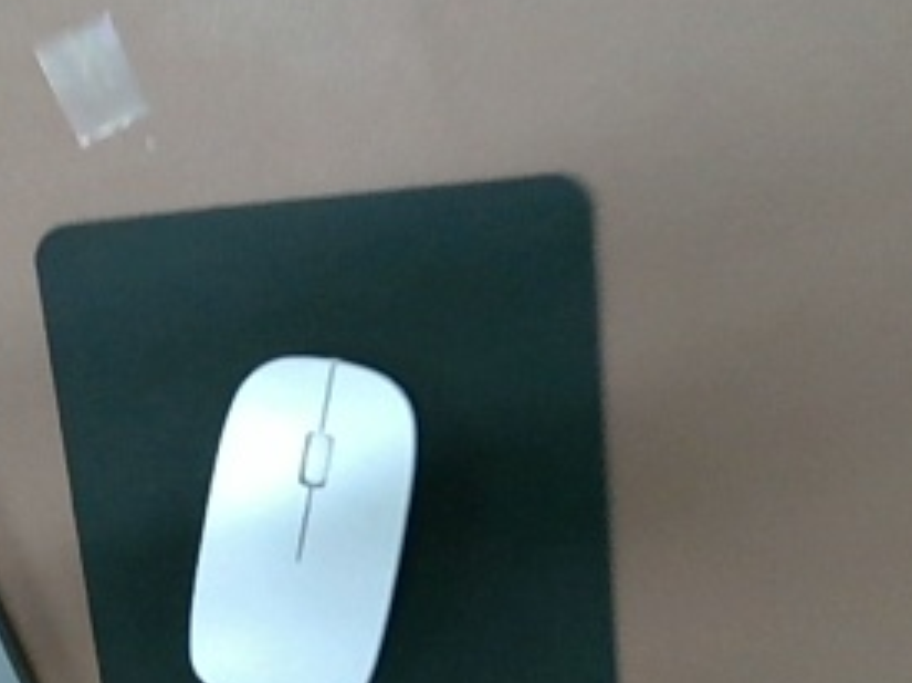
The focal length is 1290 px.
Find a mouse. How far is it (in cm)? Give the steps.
Position in the image: (320, 435)
Edges: (207, 520), (400, 551)
Size in pixels = √((400 - 207)² + (551 - 520)²) = 195 px
True size ≈ 5.9 cm
Distance = focal length · true size / size in pixels = 1290 · 5.9 / 195 = 39.0 cm
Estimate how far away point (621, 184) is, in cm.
36.7
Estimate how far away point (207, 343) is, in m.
0.383
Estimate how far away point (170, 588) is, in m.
0.401
